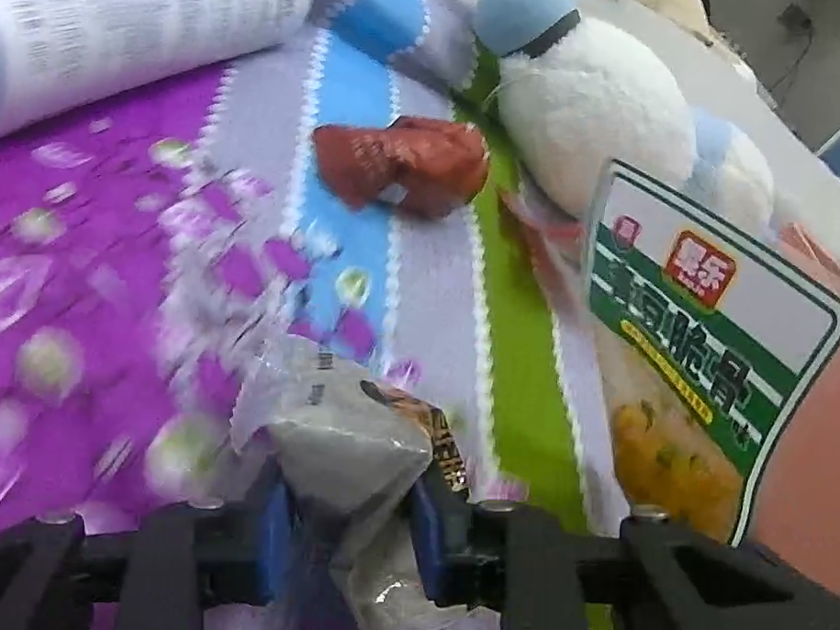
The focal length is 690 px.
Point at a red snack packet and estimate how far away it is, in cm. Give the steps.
Position in the image: (402, 163)
Endpoints: (315, 155), (488, 175)
Span in pixels = sqrt((488 - 315)**2 + (175 - 155)**2) = 174 px
Physical span ~ 8.0 cm
Distance = focal length * physical span / span in pixels = 690 * 8.0 / 174 = 31.7 cm
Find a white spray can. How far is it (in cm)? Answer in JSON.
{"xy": [117, 28], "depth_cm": 22.5}
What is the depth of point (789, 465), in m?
0.267
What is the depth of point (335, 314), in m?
0.260
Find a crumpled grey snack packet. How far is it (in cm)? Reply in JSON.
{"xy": [354, 464], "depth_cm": 13.3}
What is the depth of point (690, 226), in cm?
17.4
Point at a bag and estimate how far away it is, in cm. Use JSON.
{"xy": [701, 362], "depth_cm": 17.6}
